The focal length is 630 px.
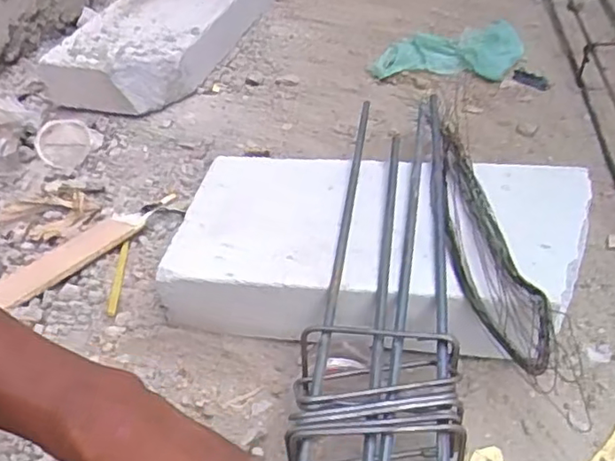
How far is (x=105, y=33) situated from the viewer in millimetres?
938

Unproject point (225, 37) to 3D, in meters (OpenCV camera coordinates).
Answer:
(-0.128, -0.302, 0.981)

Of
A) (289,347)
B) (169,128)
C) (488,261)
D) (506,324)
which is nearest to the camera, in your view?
(506,324)

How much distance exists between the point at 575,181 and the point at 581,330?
13.6cm

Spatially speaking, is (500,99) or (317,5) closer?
(500,99)

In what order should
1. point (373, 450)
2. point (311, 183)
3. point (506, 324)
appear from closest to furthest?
1. point (373, 450)
2. point (506, 324)
3. point (311, 183)

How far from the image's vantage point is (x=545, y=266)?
51.7cm

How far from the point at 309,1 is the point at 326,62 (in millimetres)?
204

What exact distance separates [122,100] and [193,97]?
0.100 m

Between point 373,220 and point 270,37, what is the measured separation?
1.819 ft

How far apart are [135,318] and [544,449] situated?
383 millimetres

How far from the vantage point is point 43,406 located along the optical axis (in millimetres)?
288

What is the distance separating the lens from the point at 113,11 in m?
1.001

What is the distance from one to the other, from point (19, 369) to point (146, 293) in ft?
1.112

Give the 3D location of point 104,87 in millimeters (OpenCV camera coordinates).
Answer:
(-287, -202, 886)

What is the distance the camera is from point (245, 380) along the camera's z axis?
0.562 m

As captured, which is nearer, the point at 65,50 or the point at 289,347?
the point at 289,347

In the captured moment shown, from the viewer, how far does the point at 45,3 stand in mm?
994

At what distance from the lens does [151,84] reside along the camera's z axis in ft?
2.902

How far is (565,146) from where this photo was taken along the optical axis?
73.6cm

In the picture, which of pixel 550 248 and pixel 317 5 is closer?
pixel 550 248

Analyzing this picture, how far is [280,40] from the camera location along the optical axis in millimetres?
1019

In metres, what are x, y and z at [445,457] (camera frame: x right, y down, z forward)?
(0.089, 0.146, 0.403)
